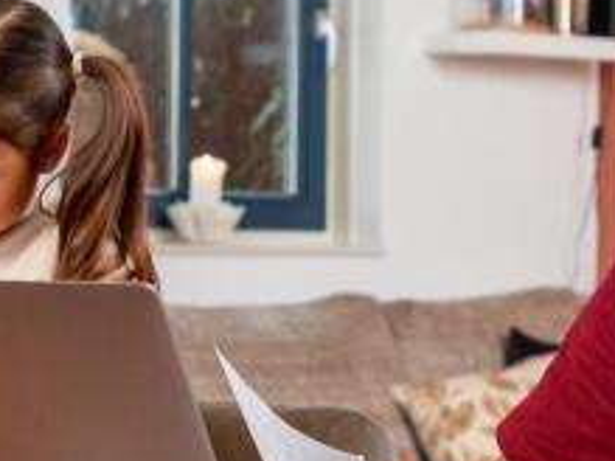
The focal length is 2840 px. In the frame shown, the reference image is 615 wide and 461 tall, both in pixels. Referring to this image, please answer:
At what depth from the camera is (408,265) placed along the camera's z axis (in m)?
5.66

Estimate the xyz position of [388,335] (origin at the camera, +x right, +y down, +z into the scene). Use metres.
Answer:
(0.15, 0.19, 5.26)

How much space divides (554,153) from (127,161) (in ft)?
11.4

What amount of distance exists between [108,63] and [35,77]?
15 cm

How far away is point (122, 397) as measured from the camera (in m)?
1.27

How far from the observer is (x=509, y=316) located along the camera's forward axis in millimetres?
5538

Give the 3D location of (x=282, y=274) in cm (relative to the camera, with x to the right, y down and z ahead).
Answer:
(-5, 8, 542)

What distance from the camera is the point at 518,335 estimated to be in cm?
537

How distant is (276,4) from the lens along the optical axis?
18.5ft

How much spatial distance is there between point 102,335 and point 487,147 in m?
4.57

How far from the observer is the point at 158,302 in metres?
1.22

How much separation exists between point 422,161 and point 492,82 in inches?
10.0

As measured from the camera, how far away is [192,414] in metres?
1.23

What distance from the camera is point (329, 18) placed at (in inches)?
222

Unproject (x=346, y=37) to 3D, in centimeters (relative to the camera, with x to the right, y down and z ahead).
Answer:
(8, -38, 566)

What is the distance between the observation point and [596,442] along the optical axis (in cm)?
196
